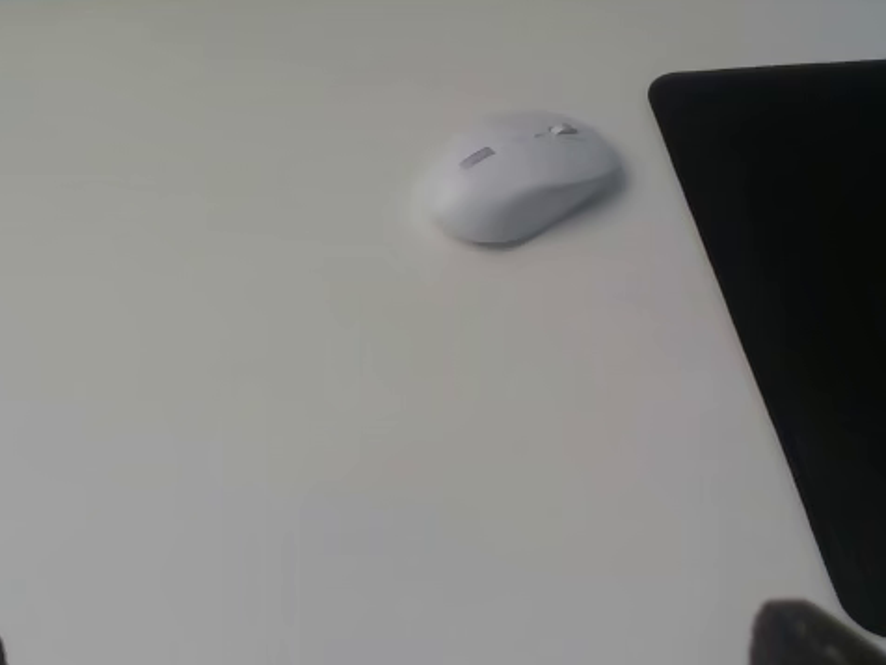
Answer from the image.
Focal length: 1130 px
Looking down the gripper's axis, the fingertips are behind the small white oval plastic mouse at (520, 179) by 16 inches.
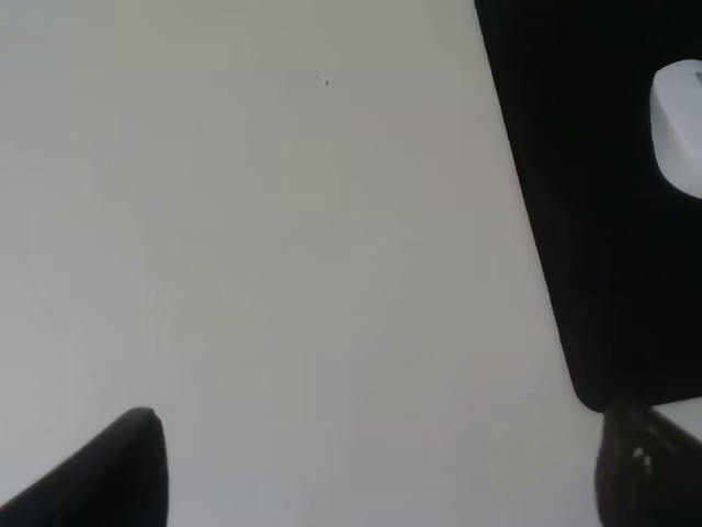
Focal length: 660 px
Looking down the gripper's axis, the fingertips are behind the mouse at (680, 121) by 12 inches.
